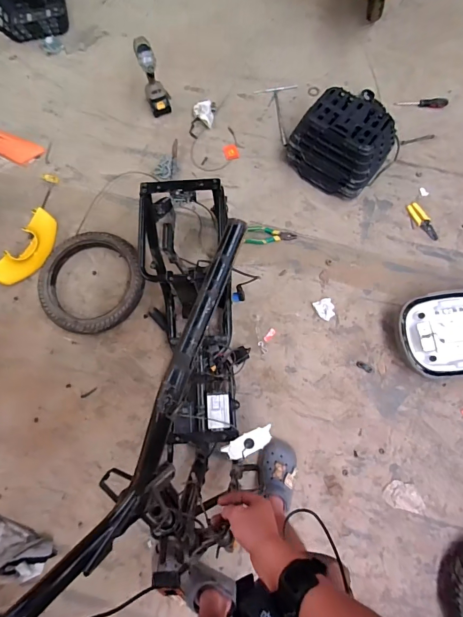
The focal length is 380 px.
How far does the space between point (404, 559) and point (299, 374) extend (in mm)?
619

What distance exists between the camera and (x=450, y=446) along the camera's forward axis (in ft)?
3.964

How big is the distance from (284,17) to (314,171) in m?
0.806

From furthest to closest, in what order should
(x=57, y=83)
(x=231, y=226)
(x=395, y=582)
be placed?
(x=57, y=83) → (x=395, y=582) → (x=231, y=226)

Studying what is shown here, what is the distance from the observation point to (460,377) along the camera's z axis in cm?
124.2

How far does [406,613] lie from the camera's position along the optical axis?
43.67 inches

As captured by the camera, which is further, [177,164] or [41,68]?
[41,68]

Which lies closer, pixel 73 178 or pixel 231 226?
pixel 231 226

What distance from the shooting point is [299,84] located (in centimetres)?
156.8

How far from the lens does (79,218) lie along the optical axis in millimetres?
1431

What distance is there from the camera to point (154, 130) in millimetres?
1523

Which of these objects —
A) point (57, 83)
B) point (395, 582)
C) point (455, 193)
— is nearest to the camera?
point (395, 582)

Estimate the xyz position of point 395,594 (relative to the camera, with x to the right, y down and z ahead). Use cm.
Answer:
(48.3, 84.4, 111.1)

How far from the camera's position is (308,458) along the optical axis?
119.4cm

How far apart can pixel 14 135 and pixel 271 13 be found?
1.204 m

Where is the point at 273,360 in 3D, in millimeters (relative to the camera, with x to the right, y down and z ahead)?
(144, 177, 1274)

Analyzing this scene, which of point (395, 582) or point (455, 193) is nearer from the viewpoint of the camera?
point (395, 582)

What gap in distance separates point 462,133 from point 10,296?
6.018 feet

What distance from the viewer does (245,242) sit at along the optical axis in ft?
4.470

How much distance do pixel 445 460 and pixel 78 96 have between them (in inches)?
76.95

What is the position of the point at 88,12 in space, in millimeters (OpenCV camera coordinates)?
(-638, -1316, 1675)

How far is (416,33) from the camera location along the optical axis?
1.608 m

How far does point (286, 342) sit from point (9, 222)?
1.130 metres
